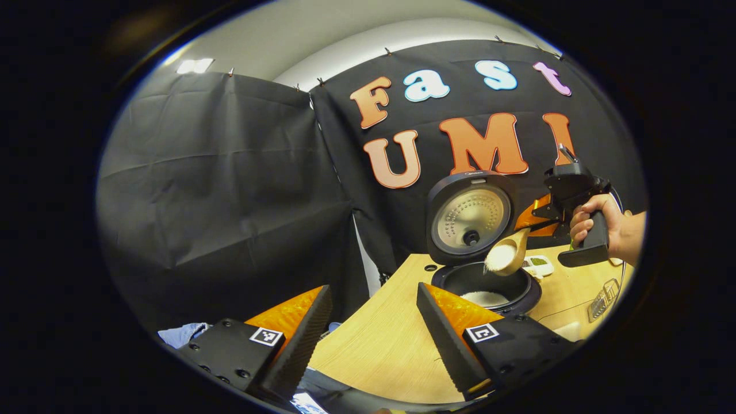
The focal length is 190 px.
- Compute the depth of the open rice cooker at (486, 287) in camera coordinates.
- 0.384 m.
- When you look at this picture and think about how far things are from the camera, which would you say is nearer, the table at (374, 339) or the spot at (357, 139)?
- The table at (374, 339).
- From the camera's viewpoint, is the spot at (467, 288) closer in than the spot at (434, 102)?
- Yes.
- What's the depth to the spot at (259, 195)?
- 0.637 m.
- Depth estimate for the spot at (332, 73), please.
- 0.981 m.
